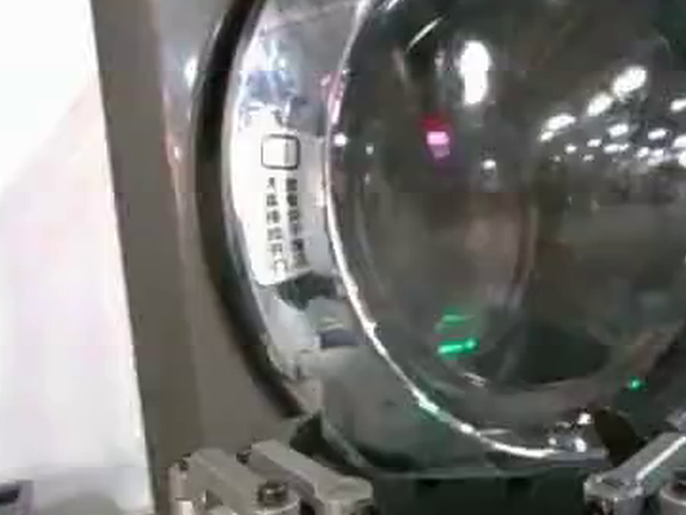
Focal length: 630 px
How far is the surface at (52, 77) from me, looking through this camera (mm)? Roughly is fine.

1190

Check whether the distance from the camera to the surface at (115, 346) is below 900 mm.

nope

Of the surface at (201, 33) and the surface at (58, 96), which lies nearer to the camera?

surface at (201, 33)

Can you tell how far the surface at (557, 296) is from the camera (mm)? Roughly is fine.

531

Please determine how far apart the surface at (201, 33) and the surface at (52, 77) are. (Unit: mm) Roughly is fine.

857

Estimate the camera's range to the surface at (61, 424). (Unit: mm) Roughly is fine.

1164

